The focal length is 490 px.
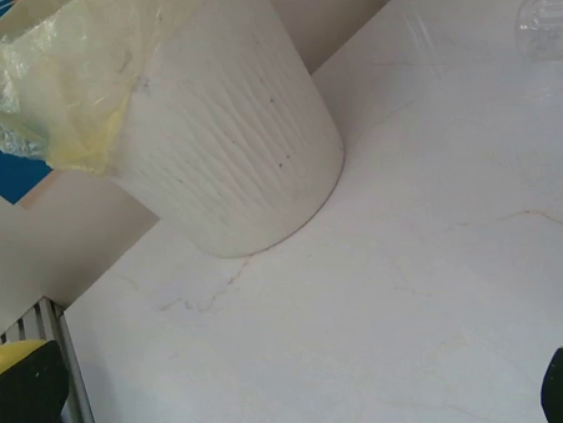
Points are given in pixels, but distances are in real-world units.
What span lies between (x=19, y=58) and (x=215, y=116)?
14.6 cm

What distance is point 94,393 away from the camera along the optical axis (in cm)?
52.7

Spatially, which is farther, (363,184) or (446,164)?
(363,184)

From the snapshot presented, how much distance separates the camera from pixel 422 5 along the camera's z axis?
0.668 meters

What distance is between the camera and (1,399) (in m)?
0.079

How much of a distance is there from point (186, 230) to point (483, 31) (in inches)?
16.22

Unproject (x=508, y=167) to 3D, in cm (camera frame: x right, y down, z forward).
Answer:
(20.1, -3.9, 42.5)

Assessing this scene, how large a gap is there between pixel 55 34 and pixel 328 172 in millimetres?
288

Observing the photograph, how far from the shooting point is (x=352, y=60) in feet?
2.216

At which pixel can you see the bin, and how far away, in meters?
[211,130], 0.411 meters

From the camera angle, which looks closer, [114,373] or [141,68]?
[141,68]

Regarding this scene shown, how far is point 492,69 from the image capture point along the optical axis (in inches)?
20.23

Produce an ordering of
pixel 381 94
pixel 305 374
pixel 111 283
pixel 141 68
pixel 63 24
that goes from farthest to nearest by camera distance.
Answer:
pixel 111 283 → pixel 381 94 → pixel 305 374 → pixel 141 68 → pixel 63 24

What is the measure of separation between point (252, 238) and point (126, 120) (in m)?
0.184

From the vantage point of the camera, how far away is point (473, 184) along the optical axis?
17.08 inches

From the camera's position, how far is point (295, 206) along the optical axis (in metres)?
0.498

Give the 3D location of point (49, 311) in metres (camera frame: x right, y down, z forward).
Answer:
(-0.318, 0.136, 0.686)

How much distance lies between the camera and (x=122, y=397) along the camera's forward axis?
1.646ft
